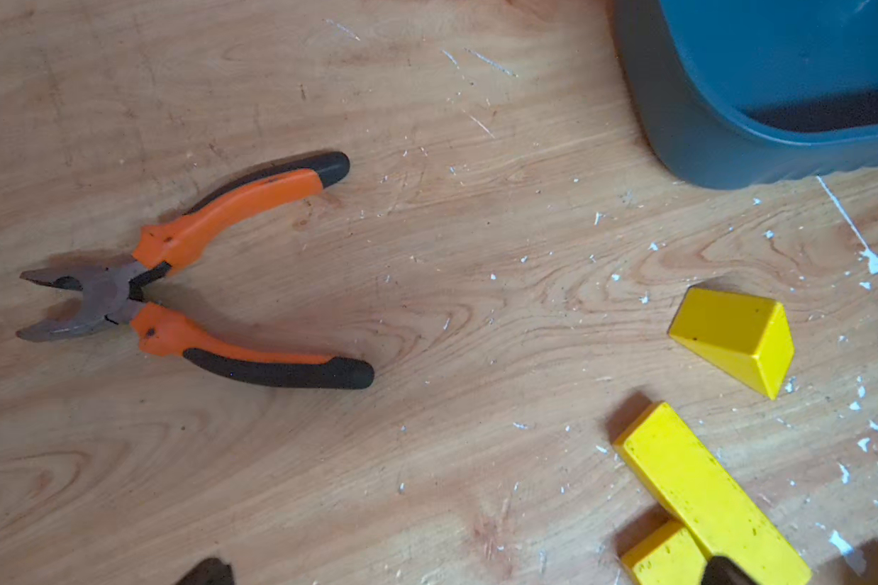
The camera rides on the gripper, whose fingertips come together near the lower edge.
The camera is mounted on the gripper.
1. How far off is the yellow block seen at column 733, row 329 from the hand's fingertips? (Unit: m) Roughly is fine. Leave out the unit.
0.18
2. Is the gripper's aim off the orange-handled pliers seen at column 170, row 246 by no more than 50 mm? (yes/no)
no
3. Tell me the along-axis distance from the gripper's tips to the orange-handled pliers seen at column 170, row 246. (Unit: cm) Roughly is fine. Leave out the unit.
15
